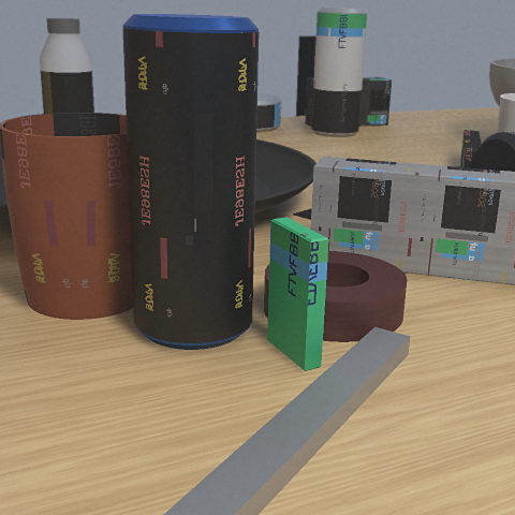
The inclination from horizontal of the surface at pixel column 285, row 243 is 90°.
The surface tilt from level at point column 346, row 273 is 90°.
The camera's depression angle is 20°.
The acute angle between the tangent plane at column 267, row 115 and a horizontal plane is 90°.
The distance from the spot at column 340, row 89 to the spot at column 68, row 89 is 28 centimeters.
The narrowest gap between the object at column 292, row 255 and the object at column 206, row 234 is 1 centimeter.
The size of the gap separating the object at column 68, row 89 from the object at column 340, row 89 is 24 centimeters.
